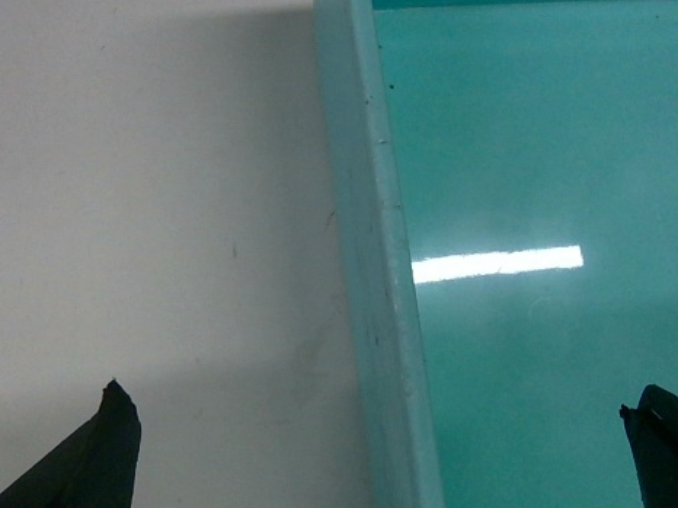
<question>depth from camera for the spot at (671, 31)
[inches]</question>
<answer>9.1 in</answer>
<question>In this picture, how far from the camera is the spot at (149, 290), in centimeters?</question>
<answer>17.9 cm</answer>
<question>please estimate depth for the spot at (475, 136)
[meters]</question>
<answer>0.204 m</answer>
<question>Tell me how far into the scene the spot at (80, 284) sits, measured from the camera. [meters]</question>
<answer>0.176 m</answer>
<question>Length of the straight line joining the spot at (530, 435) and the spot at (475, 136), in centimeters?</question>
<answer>10.1 cm</answer>
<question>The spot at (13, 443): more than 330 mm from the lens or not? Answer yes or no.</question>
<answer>no</answer>
